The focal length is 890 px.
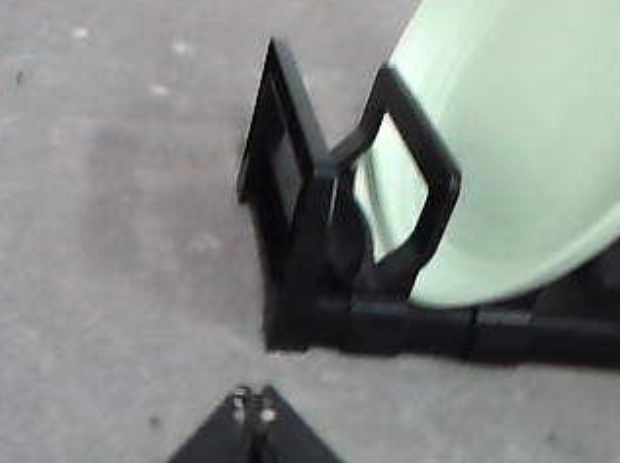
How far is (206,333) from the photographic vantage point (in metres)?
0.33

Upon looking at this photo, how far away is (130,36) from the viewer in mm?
555

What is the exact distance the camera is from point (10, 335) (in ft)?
1.00

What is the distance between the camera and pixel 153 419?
28.9 cm

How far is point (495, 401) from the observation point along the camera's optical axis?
339 mm

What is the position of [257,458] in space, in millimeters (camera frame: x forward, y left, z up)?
(109, 7, -28)

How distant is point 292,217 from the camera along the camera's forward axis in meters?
0.32

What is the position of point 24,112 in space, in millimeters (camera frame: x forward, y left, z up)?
(441, 144, 60)

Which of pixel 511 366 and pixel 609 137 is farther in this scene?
pixel 511 366

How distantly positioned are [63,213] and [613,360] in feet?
0.78

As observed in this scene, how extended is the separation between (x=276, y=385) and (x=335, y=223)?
90 mm

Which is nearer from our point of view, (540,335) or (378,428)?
(378,428)

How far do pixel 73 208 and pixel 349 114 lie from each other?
0.690 feet

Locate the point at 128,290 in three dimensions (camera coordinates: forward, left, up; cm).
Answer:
(34.1, 7.1, -2.3)

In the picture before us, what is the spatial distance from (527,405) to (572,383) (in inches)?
1.13

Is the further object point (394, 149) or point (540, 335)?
point (394, 149)

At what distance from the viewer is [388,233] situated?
38.7 cm

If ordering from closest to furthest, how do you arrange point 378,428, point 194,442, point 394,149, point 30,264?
point 194,442 → point 378,428 → point 30,264 → point 394,149

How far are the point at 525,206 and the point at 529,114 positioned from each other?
0.05 m

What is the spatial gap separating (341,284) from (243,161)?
0.341 feet

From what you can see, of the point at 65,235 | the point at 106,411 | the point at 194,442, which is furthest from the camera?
the point at 65,235

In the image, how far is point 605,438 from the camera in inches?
13.18

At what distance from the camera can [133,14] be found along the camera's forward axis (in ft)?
1.93
